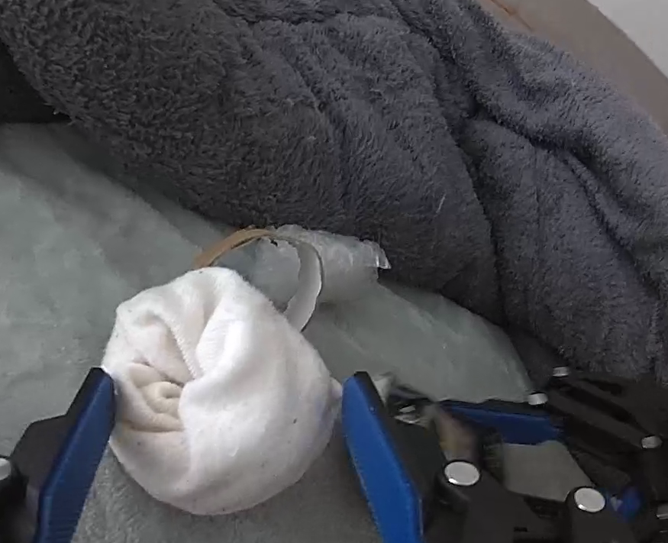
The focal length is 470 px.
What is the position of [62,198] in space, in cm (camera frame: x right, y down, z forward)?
(-11.1, -3.1, 16.9)

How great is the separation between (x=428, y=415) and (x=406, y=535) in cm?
8.6

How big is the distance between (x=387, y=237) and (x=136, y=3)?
173 millimetres

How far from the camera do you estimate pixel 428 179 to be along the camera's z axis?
0.849ft

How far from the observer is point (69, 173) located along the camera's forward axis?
18.2cm

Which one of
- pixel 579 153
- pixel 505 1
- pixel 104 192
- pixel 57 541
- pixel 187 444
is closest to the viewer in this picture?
pixel 57 541

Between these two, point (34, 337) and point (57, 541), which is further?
point (34, 337)

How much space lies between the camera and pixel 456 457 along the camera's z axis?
155mm

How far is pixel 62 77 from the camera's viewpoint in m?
0.135

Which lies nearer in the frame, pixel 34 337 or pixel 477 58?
pixel 34 337

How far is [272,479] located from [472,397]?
0.576 ft

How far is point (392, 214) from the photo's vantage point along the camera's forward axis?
0.250 meters

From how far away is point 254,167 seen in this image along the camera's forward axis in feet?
0.653

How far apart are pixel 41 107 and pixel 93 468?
0.586 feet

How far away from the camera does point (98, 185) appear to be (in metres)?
0.188

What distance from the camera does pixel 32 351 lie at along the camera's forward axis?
11.7 centimetres

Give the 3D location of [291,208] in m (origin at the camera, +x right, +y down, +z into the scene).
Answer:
(-0.020, -0.030, 0.220)

